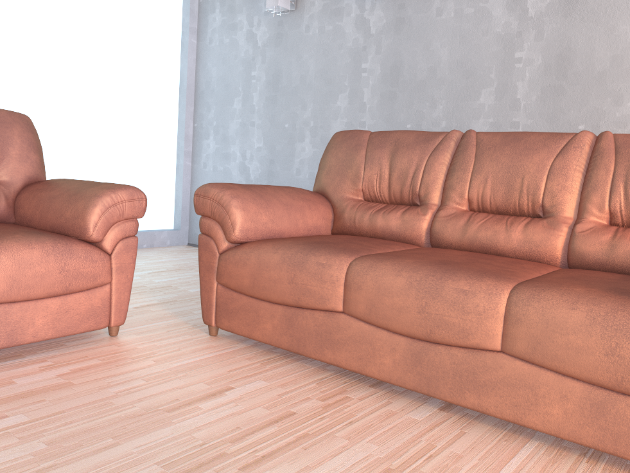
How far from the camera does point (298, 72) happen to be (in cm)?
427

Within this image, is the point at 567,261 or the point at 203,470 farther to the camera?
the point at 567,261

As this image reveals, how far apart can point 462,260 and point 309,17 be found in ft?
9.28

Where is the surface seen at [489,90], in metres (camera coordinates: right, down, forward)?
(1.03, -0.86, 3.40)

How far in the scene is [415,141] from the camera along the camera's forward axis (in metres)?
2.66

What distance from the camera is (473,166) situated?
95.3 inches

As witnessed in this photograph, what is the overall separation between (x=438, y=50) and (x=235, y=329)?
2.28m

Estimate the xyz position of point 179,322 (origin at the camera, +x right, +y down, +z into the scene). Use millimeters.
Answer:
(-623, 397, 2610)

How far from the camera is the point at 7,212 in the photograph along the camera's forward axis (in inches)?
94.8

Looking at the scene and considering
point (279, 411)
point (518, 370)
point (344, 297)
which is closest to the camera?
point (518, 370)

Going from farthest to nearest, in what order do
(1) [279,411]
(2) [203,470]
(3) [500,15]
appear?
(3) [500,15]
(1) [279,411]
(2) [203,470]

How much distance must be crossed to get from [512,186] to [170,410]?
155 cm

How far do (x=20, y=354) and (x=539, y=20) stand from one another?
3.07 m

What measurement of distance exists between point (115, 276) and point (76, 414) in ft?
2.51

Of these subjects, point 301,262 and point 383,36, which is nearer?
point 301,262

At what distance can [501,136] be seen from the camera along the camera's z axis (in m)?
2.44

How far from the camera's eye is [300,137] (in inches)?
169

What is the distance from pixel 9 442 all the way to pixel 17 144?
1566mm

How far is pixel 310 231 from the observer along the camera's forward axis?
8.67ft

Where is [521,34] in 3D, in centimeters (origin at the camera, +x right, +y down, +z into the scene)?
(118, -115, 327)

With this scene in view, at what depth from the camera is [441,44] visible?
140 inches

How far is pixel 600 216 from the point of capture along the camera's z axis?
2107 millimetres

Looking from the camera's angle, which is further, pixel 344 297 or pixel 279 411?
pixel 344 297
